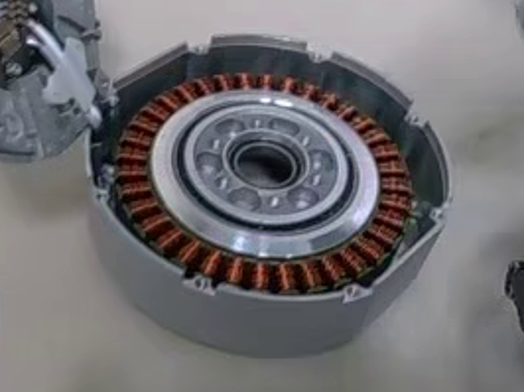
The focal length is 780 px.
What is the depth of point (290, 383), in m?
0.181
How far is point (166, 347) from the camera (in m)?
0.184
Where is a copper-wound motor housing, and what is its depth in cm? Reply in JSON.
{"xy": [231, 251], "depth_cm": 17.8}
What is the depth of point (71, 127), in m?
0.186
